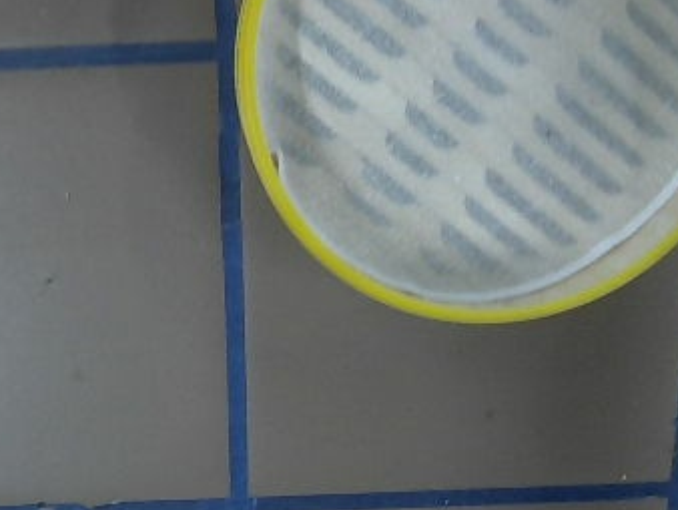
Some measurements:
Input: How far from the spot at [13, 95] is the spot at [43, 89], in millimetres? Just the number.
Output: 15
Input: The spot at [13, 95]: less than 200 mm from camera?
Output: Nope
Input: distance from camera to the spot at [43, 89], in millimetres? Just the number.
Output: 435
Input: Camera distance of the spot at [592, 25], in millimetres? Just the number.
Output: 438
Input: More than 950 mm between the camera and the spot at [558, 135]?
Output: Nope
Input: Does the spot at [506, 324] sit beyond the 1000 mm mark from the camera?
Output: Nope
